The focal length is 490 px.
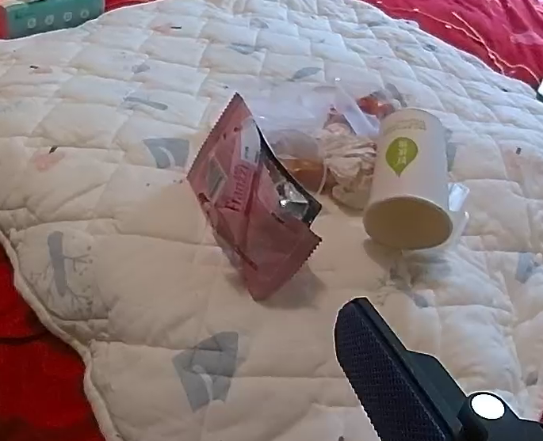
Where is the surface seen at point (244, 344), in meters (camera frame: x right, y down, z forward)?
(-0.013, 0.073, 0.281)

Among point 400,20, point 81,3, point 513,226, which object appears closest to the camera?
point 513,226

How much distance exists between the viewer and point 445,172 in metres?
0.336

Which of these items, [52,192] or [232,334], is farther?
[52,192]

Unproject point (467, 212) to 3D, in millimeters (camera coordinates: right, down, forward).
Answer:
(175, -3, 409)

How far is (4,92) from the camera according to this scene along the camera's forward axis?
44.6cm

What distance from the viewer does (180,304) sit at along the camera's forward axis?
0.951 feet

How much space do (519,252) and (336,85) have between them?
293mm

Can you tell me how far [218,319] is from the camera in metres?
0.288

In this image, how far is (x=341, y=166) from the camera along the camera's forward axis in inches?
14.73

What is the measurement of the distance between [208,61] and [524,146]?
15.29 inches

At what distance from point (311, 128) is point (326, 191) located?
0.067 metres

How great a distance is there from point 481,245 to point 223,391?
246mm

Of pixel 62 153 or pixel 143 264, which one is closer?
pixel 143 264

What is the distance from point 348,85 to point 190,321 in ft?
1.274

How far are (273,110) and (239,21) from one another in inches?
12.87

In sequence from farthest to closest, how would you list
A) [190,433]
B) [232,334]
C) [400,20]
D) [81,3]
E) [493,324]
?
[400,20] → [81,3] → [493,324] → [232,334] → [190,433]

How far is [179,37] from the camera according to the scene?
61.3 centimetres

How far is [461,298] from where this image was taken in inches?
12.90

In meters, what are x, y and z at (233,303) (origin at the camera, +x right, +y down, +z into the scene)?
(-0.022, 0.051, 0.298)

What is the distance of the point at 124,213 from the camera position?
0.330 m

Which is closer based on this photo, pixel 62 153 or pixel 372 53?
pixel 62 153

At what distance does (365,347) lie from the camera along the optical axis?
106mm
